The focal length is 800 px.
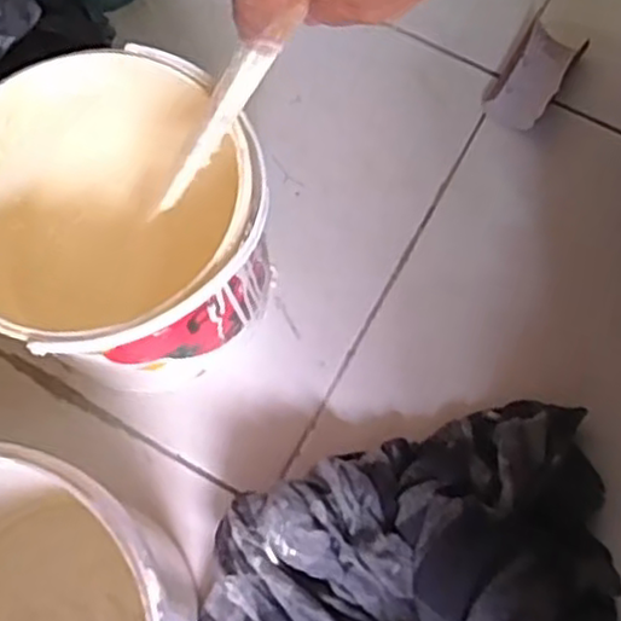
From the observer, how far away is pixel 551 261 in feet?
2.014

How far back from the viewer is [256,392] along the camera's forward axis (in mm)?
598

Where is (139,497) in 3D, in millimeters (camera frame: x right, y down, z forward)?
(-116, 126, 583)

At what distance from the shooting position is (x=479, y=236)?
0.621 meters

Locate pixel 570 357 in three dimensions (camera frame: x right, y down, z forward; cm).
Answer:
(19.5, 3.5, 59.1)

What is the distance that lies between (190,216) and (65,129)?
0.101m

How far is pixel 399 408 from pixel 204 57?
352 millimetres

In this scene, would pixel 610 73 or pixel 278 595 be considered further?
pixel 610 73

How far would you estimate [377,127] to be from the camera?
25.44 inches

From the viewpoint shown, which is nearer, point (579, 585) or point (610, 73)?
point (579, 585)

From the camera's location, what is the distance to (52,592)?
22.41 inches

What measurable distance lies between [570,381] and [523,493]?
11.0 cm

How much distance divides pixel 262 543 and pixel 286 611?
0.136 feet

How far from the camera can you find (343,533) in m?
0.514

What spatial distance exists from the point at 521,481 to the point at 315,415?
153 millimetres

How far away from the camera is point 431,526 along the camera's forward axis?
0.510 meters

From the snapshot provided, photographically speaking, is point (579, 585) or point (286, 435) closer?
point (579, 585)

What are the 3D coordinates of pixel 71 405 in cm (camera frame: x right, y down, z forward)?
(-17.0, 6.6, 60.5)

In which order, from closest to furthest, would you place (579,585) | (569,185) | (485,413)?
(579,585) < (485,413) < (569,185)

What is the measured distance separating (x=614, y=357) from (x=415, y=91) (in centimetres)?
26.5

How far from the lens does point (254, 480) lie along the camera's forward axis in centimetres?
58.2

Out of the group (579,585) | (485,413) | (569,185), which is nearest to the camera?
(579,585)

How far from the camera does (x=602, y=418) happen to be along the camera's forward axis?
577 mm
